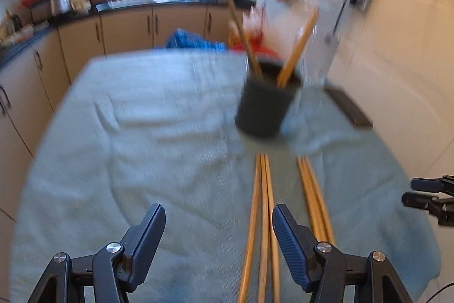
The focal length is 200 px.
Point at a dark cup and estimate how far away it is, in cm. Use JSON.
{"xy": [265, 103], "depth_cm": 25.3}
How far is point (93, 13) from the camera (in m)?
0.876
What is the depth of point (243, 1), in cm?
124.4
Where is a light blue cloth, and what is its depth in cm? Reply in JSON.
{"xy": [144, 130], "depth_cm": 27.8}
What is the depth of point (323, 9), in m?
0.583
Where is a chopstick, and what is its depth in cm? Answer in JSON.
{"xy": [246, 268], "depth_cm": 17.3}
